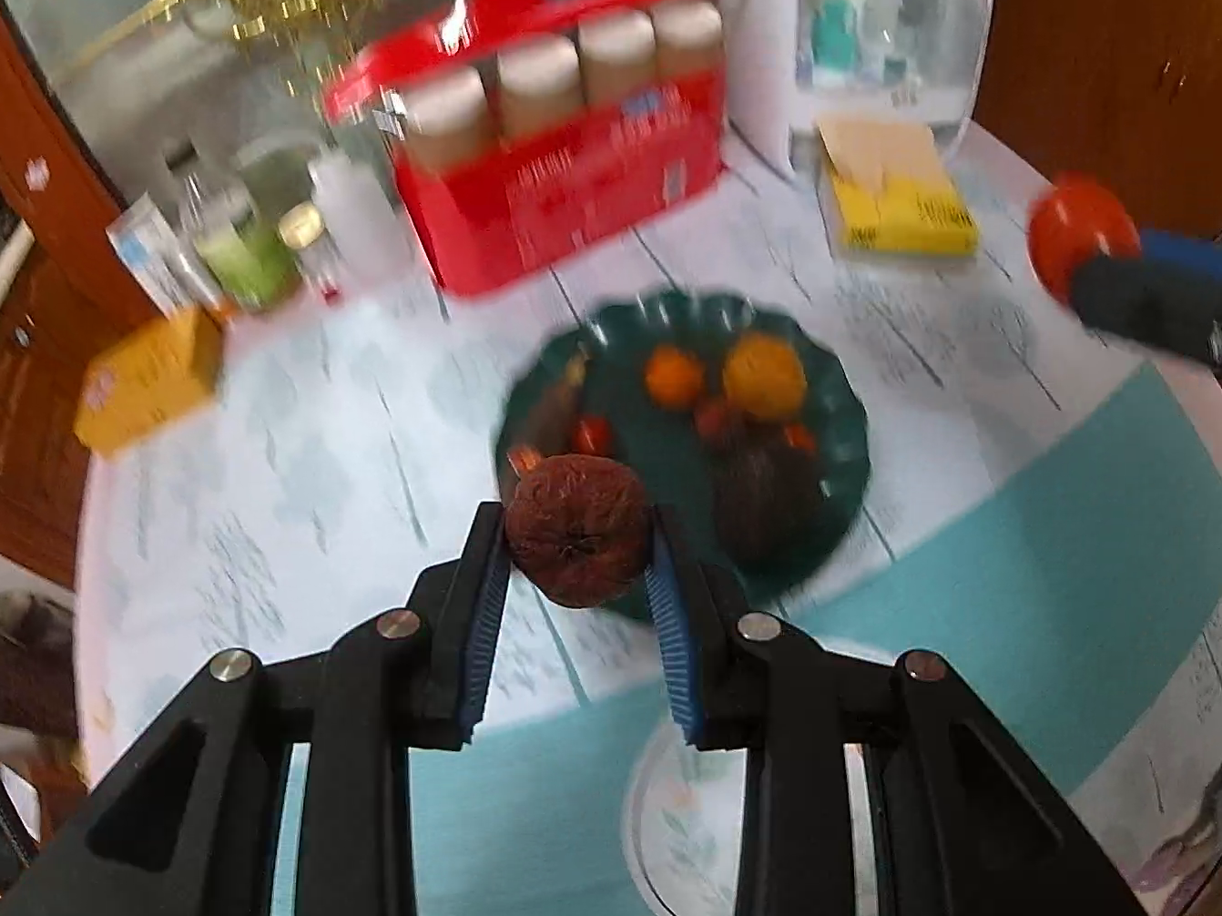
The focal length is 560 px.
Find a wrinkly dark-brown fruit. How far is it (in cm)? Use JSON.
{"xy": [578, 542], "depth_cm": 10.6}
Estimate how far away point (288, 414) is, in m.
0.436
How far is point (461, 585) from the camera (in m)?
0.093
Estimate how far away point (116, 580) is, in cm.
36.3
